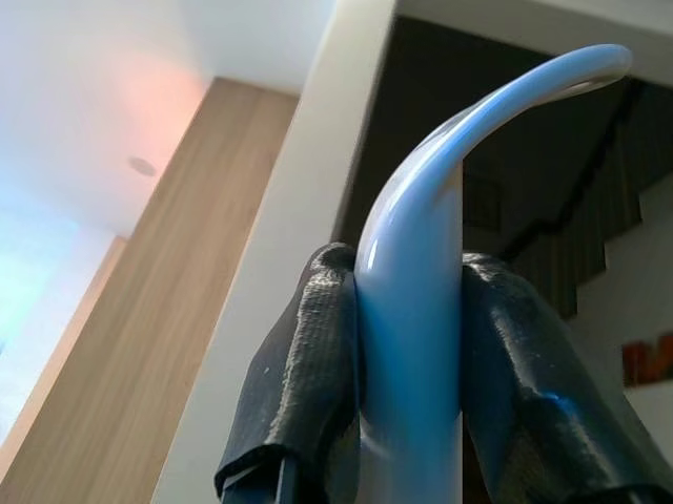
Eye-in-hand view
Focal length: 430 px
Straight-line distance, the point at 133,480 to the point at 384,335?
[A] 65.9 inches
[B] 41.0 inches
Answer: B
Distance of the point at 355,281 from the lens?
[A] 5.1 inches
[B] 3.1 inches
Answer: B
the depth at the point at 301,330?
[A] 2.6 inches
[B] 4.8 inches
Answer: A
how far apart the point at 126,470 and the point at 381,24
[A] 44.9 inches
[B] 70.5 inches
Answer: A
